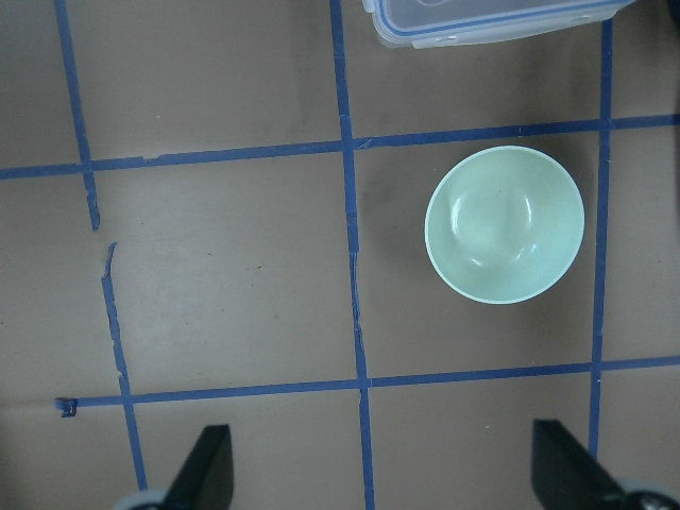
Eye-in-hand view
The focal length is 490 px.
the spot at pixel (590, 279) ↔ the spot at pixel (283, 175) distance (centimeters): 31.5
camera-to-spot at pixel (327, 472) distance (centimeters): 52.9
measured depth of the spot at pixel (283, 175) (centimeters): 46.4
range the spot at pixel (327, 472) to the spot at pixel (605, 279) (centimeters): 34.6
